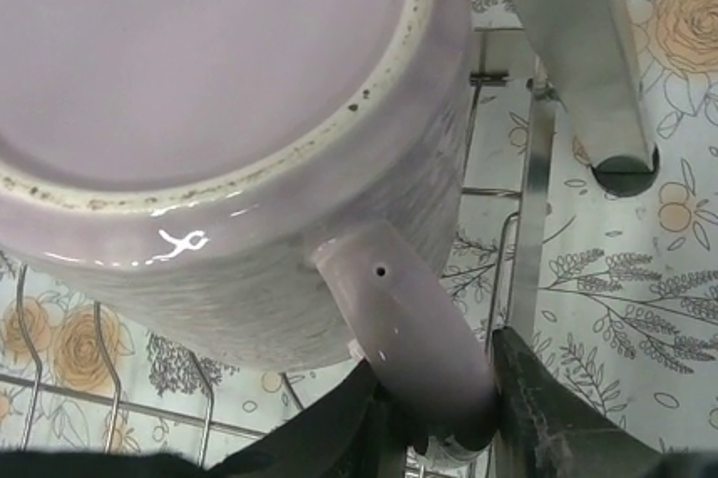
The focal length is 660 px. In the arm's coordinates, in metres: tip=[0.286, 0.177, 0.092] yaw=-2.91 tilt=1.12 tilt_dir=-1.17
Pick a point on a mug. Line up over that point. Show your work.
Mug: pixel (194, 61)
Where the gripper would land: (453, 341)
Error right in the image: about -0.026 m
Error up in the image: about 0.043 m
Image right, in the arm's axes = (cos(yaw), sin(yaw)) = (cos(-2.91), sin(-2.91)) = (-0.973, -0.230)
Image up, in the arm's axes = (-sin(yaw), cos(yaw)) = (0.230, -0.973)
Move = error right * image right + error up * image up = -0.026 * (-0.973, -0.230) + 0.043 * (0.230, -0.973) = (0.035, -0.036) m
New position = tip + move = (0.286, 0.177) + (0.035, -0.036) = (0.321, 0.141) m
Length of the move = sqrt(0.035^2 + (-0.036)^2) = 0.050 m
Lined up already (within 0.02 m)? 0.050 >= 0.02, so no
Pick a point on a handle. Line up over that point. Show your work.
Handle: pixel (425, 356)
Where the gripper would land: (453, 341)
Error right in the image: about 0.011 m, ignoring height (the point only appears left of the landing spot because of the viewpoint)
Error up in the image: about -0.007 m
Image right, in the arm's axes = (cos(yaw), sin(yaw)) = (cos(-2.91), sin(-2.91)) = (-0.973, -0.230)
Image up, in the arm's axes = (-sin(yaw), cos(yaw)) = (0.230, -0.973)
Move = error right * image right + error up * image up = 0.011 * (-0.973, -0.230) + (-0.007) * (0.230, -0.973) = (-0.012, 0.004) m
New position = tip + move = (0.286, 0.177) + (-0.012, 0.004) = (0.274, 0.181) m
Length of the move = sqrt((-0.012)^2 + 0.004^2) = 0.013 m
Lined up already (within 0.02 m)? 0.013 < 0.02, so yes
